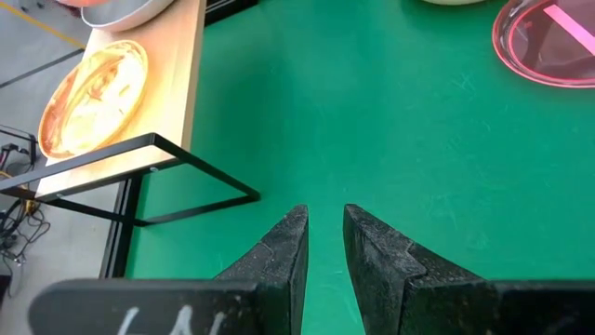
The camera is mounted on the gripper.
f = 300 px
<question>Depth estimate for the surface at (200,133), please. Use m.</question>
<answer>0.487 metres</answer>
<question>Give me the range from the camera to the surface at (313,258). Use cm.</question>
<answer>33.7 centimetres</answer>
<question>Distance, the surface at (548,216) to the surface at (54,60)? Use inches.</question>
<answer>146.5 inches</answer>
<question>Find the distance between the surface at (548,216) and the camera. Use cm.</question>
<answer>27.0 centimetres</answer>
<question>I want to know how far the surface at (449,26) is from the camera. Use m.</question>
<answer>0.389 metres</answer>
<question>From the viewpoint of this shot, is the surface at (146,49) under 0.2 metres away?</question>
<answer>no</answer>
